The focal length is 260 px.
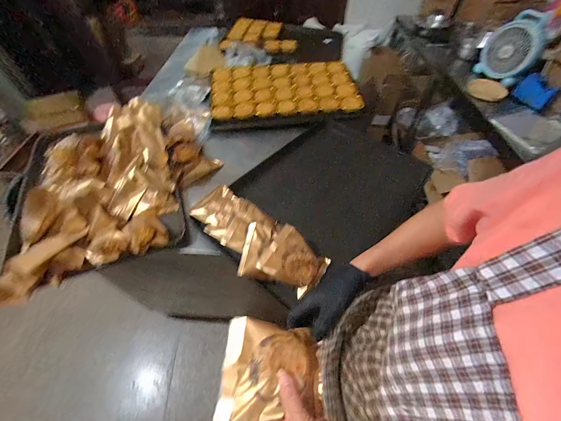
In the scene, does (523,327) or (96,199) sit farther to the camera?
(96,199)

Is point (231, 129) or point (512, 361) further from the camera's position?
point (231, 129)

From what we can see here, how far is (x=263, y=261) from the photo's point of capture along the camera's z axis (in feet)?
1.75

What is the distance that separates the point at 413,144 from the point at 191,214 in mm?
1596

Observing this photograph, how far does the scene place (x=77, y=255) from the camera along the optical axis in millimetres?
571

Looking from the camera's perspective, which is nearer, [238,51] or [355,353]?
[355,353]

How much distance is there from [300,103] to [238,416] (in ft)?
3.06

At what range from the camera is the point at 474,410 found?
186mm

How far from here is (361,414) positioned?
0.33 meters

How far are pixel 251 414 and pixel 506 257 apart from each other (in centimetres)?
31.6

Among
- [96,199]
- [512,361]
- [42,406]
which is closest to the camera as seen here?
[512,361]

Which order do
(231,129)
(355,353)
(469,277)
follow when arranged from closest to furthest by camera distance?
(469,277)
(355,353)
(231,129)

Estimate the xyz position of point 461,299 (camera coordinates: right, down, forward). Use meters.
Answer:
(0.151, 0.074, 0.212)

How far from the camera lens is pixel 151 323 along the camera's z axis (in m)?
1.40

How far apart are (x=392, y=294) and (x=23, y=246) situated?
81.8 centimetres

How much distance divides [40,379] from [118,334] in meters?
0.31

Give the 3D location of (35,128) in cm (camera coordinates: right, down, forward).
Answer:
(-176.6, -59.2, 183.5)

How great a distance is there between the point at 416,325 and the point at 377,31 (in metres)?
2.10

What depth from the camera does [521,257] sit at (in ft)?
0.60

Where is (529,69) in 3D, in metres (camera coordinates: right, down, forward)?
(1.076, -0.610, 1.104)

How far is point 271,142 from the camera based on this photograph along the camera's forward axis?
902mm

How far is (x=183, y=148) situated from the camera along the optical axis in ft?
2.54

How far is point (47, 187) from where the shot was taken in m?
0.68
